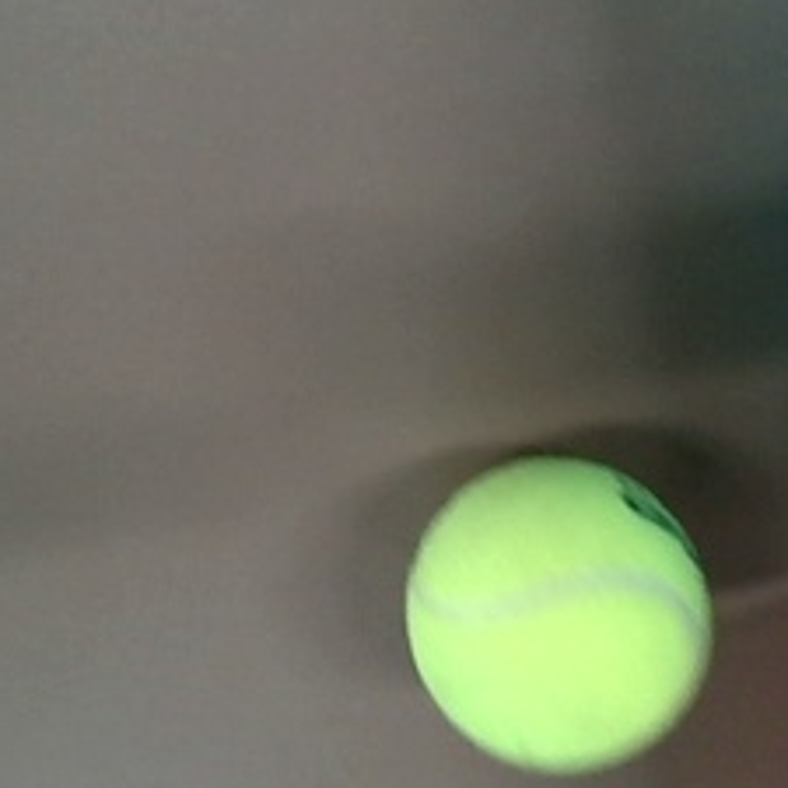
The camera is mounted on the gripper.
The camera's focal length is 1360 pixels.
Question: Would the yellow-green tennis ball have to move leftward in the picture to reach its centre?
Answer: yes

Question: Where, left or right, would the yellow-green tennis ball be in a left-right mirrored copy of the picture?
Answer: left

